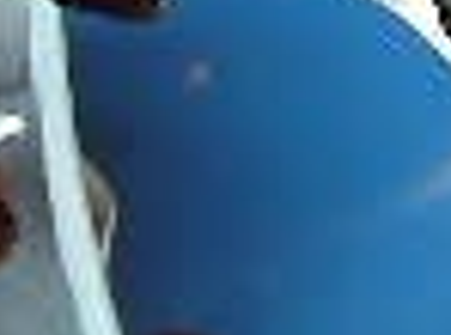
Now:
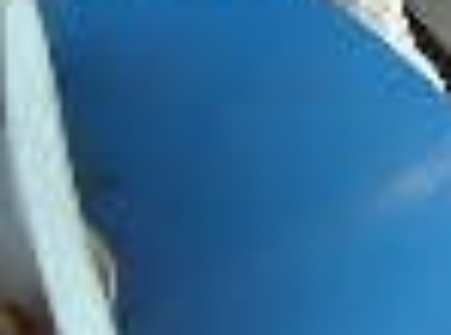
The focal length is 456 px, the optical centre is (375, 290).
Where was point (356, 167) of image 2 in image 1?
[372, 146]
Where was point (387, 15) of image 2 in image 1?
[416, 1]
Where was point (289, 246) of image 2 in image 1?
[301, 218]
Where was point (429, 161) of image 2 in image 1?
out of view
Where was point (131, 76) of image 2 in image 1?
[156, 56]
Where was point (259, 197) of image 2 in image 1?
[273, 171]
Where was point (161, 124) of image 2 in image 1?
[183, 101]
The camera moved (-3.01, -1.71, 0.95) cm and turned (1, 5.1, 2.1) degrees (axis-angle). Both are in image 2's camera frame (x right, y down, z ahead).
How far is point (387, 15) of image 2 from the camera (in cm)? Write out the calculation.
Match in image 1: (416, 1)
Lens distortion: too large to triangulate
Estimated depth ~ 88.6 cm
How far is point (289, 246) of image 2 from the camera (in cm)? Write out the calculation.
Match in image 1: (301, 218)
Lens distortion: small
Without the rotation = (301, 218) rotated by (-1, -5.1, -2.1) degrees = (256, 228)
Parallax in x = 256 - 289 = -33 px
Pixels from centre = 256 - 375 = -119 px
Depth = (focal length * move right - pixels from centre * move ahead) / parallax = (456 * (-3.01) - (-119) * 0.95) / (-33) = (-1372.56 - (-113.05)) / (-33) = -1259.51 / (-33) = 38.2 cm
